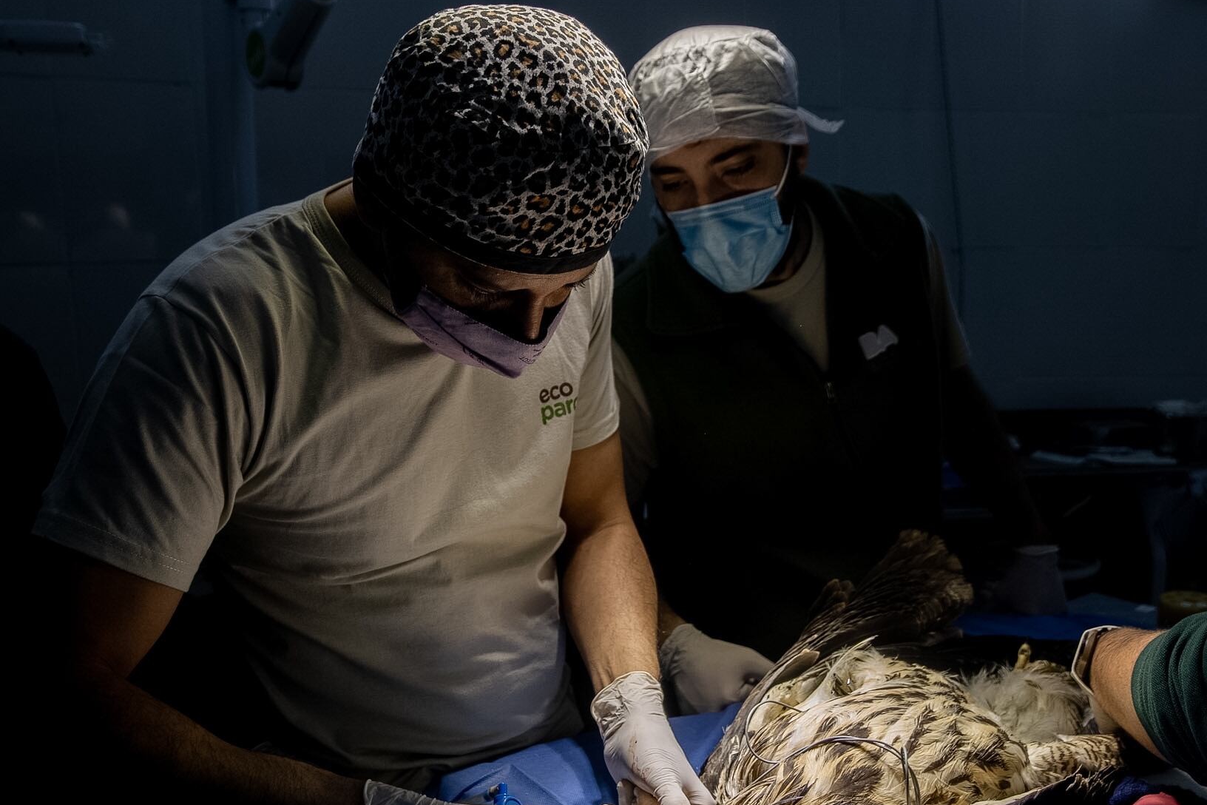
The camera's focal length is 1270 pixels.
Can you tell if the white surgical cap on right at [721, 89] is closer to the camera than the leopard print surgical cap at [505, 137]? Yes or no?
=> No
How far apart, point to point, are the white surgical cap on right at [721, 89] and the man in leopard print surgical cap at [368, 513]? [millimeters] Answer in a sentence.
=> The distance of the white surgical cap on right at [721, 89] from the man in leopard print surgical cap at [368, 513] is about 701 millimeters.
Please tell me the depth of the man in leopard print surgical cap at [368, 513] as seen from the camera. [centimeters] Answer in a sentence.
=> Measured from the camera, the man in leopard print surgical cap at [368, 513] is 110.1 centimeters away.
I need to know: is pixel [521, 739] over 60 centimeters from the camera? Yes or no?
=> Yes
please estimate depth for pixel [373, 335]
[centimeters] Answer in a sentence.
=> The z-distance from the camera to pixel [373, 335] is 106.5 centimeters.
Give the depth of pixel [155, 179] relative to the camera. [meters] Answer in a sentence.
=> Looking through the camera, pixel [155, 179] is about 1.928 meters away.
